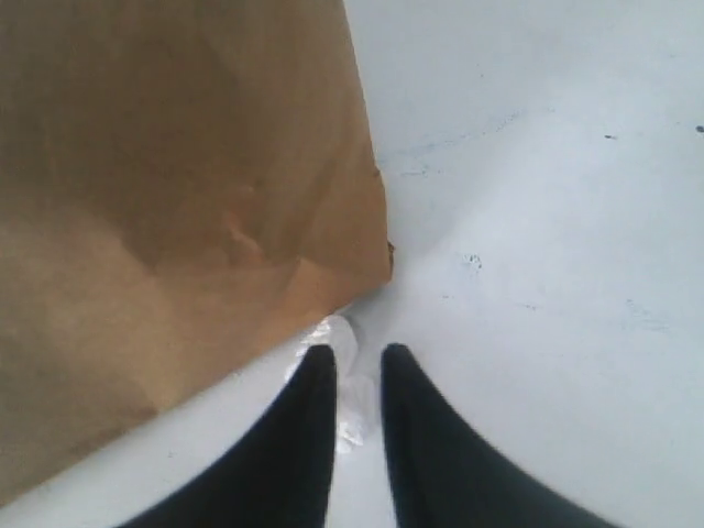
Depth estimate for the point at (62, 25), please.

I'd estimate 3.3 inches.

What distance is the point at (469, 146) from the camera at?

It's roughly 9.4 inches from the lens.

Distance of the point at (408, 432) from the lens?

Roughly 3.2 inches from the viewpoint.

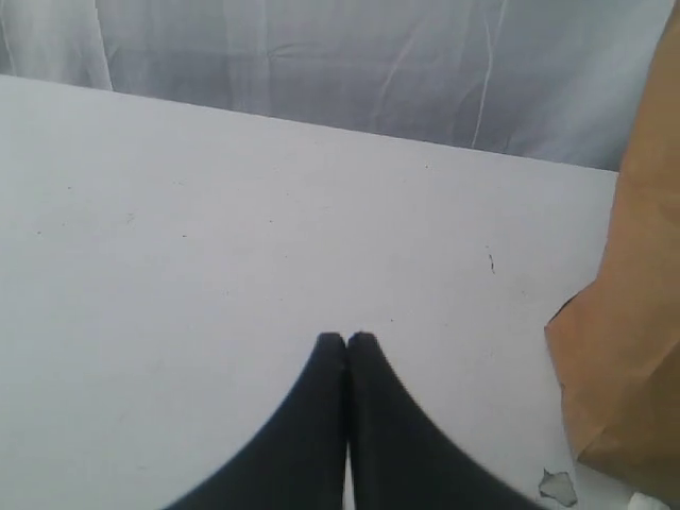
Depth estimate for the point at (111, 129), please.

I'd estimate 24.9 inches.

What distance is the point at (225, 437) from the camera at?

It's roughly 11.8 inches from the lens.

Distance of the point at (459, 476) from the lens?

Roughly 2.6 inches from the viewpoint.

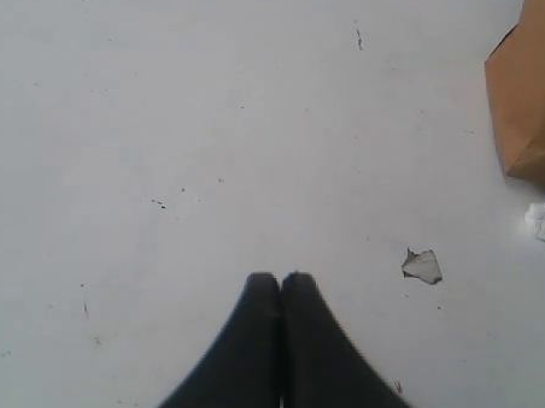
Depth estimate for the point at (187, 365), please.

I'd estimate 10.3 inches.

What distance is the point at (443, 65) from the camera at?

It's roughly 17.6 inches from the lens.

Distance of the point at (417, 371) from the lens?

Roughly 10.8 inches from the viewpoint.

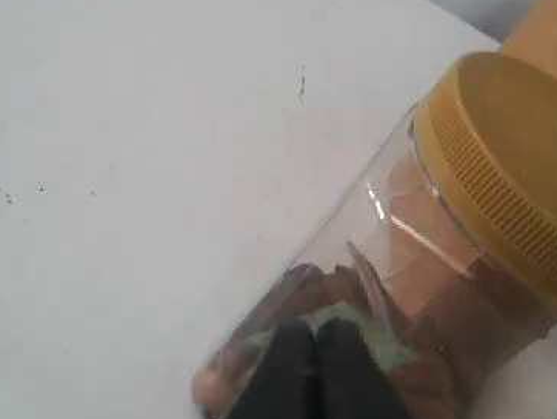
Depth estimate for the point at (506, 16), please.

I'd estimate 31.3 inches.

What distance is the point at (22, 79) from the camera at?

It's roughly 14.4 inches from the lens.

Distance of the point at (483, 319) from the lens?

Roughly 8.4 inches from the viewpoint.

